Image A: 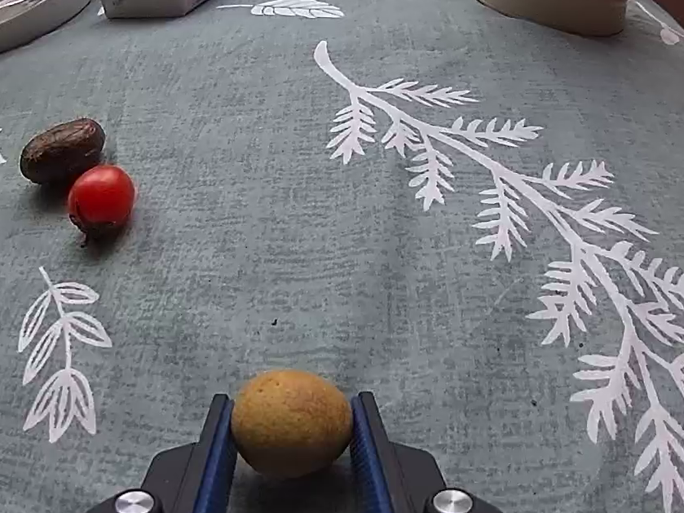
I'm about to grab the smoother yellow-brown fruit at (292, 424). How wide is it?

2.7cm wide.

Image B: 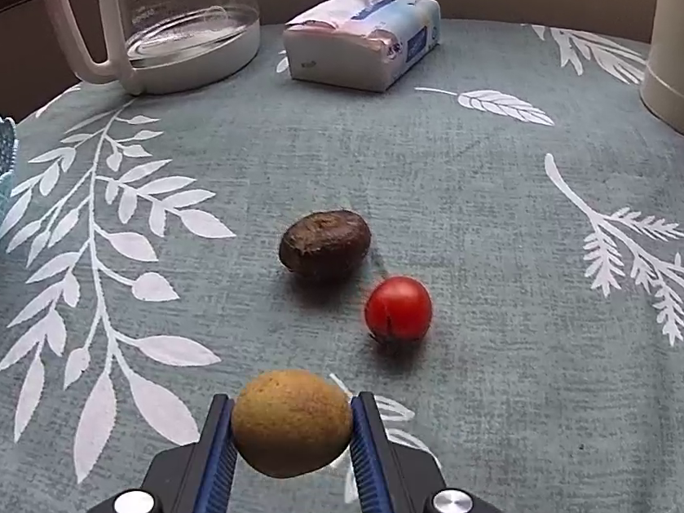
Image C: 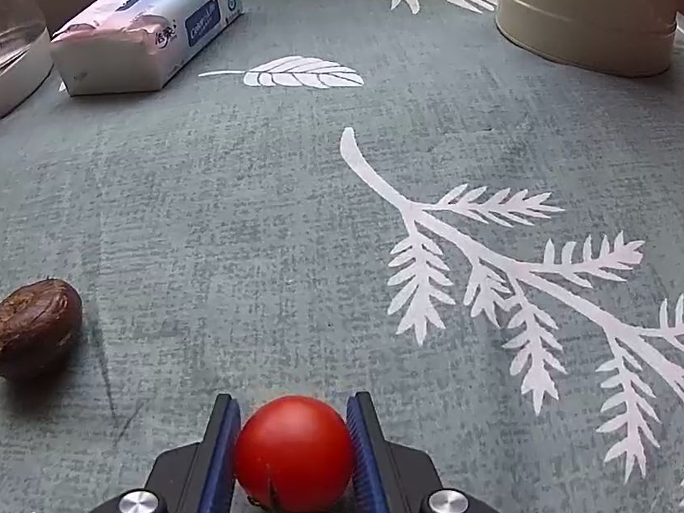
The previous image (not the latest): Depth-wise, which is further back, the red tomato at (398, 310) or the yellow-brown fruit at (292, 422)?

the red tomato

